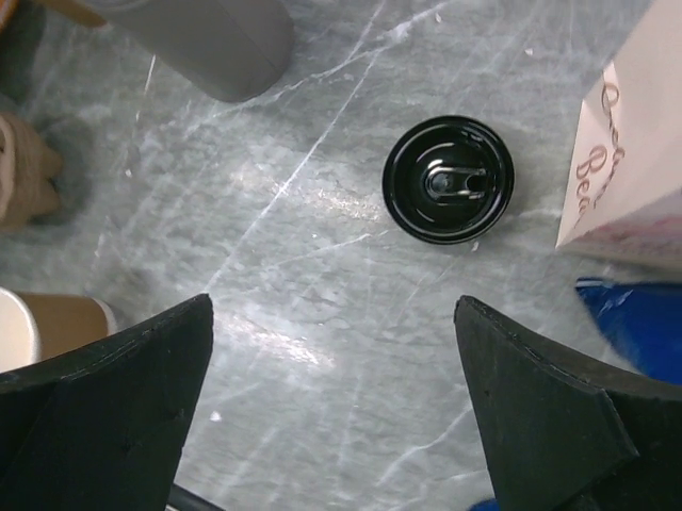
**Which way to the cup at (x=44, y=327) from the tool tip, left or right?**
left

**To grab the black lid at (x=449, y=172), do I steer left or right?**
right

